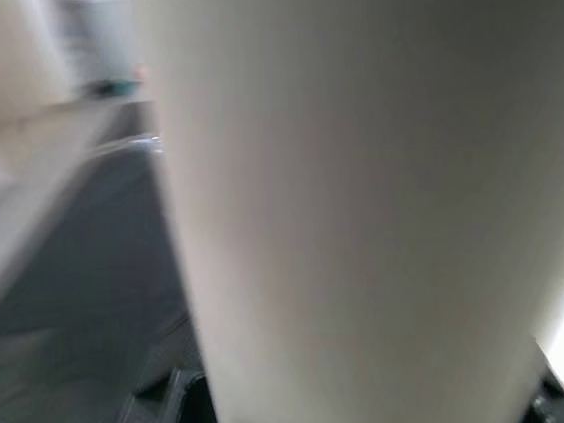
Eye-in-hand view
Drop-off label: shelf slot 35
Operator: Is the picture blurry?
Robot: Yes, the picture is blurry.
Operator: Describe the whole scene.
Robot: A large, smooth, pale surface fills most of the view and blocks what is behind it. To its left is a dark grey area beside a lighter strip, with a blurred, bright background at the top. Some dark parts show along the bottom edge, and there is a bright patch at the right.
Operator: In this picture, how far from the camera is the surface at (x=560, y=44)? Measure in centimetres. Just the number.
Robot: 3.9
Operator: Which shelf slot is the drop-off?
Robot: The drop-off is shelf slot 35.
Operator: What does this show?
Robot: A pale, smooth object very close to the camera covers most of the view, with a dark surface visible to its left.
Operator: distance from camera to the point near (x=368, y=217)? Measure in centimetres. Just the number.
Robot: 4.8
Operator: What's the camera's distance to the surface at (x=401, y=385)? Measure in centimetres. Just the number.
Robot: 6.1
